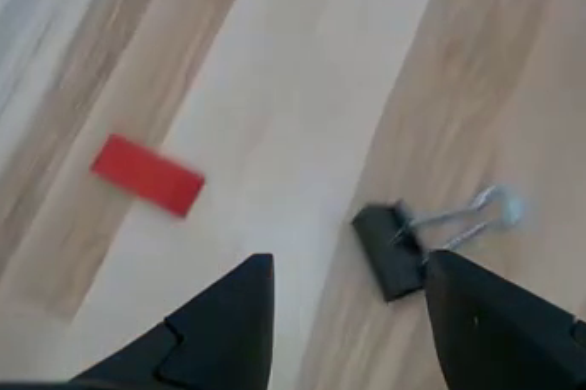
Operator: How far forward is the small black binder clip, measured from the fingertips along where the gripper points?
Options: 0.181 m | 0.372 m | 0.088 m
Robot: 0.088 m
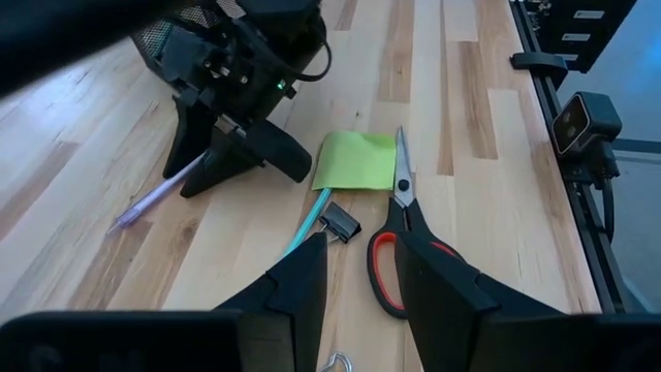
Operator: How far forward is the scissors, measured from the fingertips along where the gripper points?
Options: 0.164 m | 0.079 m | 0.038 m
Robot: 0.164 m
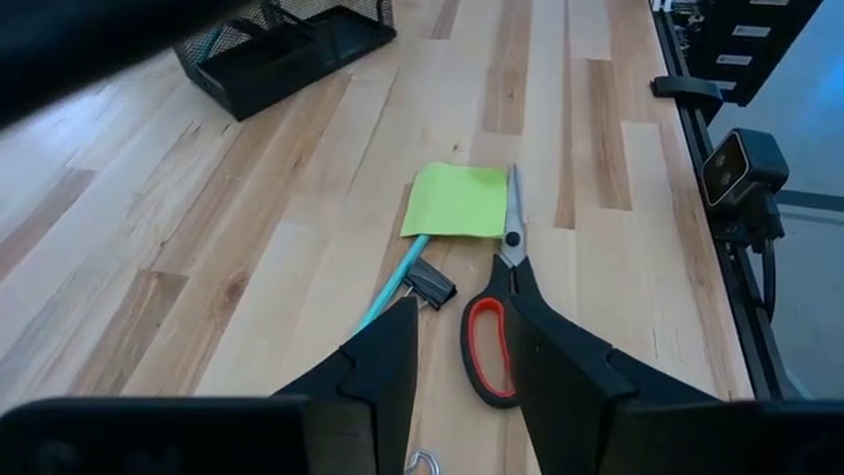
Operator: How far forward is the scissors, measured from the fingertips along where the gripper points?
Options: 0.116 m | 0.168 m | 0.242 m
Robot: 0.168 m
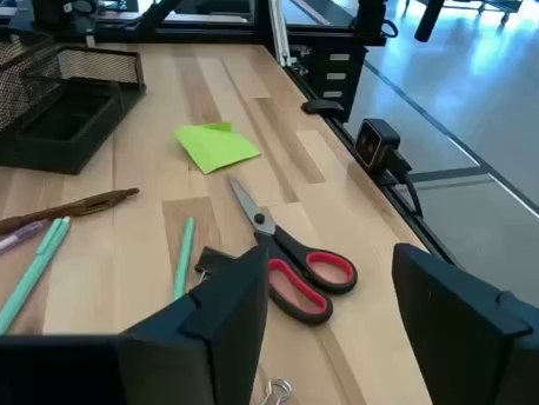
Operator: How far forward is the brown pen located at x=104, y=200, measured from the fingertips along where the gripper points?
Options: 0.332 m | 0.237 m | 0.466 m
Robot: 0.237 m
